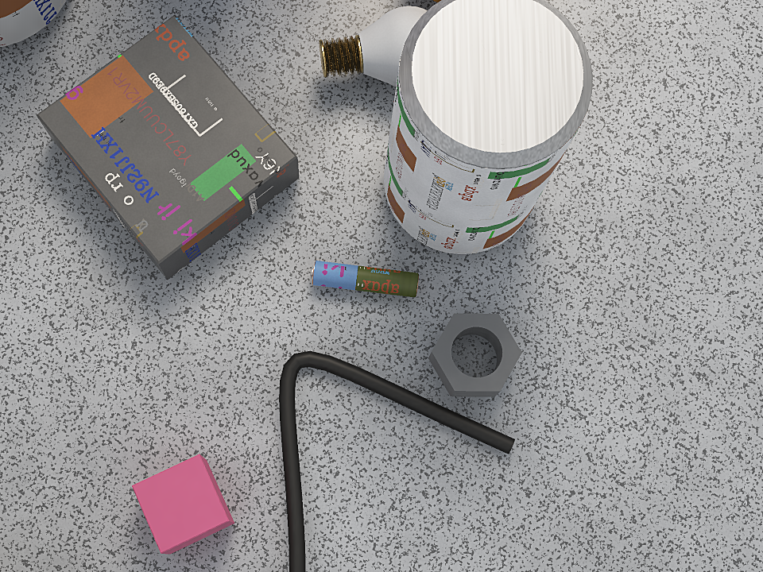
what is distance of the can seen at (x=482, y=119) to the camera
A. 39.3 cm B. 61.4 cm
A.
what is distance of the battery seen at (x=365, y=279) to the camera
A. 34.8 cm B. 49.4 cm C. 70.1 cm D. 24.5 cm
B.
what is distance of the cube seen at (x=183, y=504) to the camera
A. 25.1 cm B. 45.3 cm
B.
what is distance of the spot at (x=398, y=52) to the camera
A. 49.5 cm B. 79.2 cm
A.
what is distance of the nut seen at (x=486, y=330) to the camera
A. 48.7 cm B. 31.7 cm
A.
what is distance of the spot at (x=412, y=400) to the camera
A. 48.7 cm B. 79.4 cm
A.
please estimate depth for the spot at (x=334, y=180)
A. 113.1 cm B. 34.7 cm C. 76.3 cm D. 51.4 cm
D.
